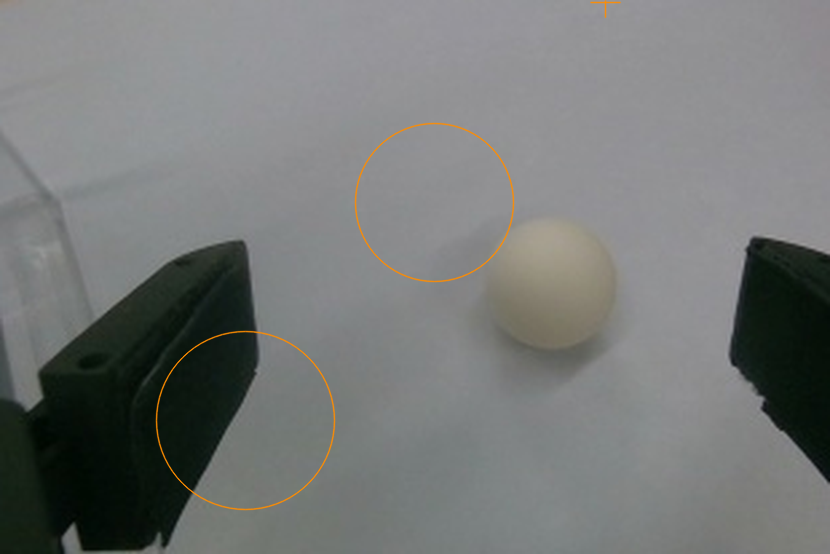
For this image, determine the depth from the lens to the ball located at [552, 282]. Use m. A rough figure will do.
0.16 meters
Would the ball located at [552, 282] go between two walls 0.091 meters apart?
Yes
